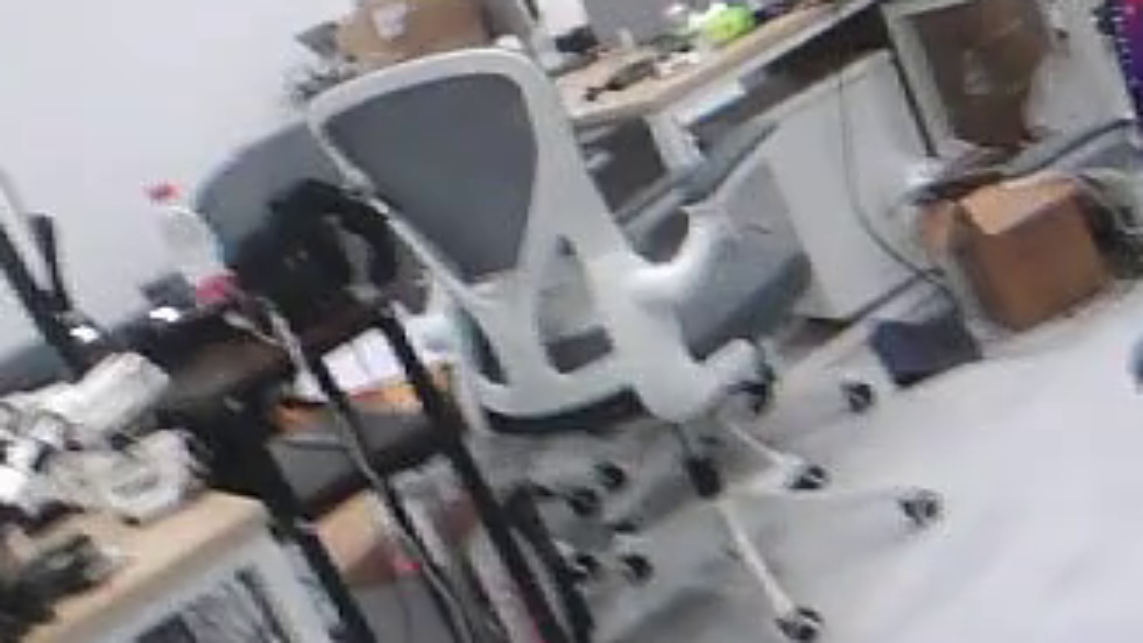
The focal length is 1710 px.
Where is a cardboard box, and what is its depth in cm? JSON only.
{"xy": [1029, 253], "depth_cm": 336.9}
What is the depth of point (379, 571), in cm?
266.0
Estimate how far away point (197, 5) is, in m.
4.581
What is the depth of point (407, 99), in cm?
249.2
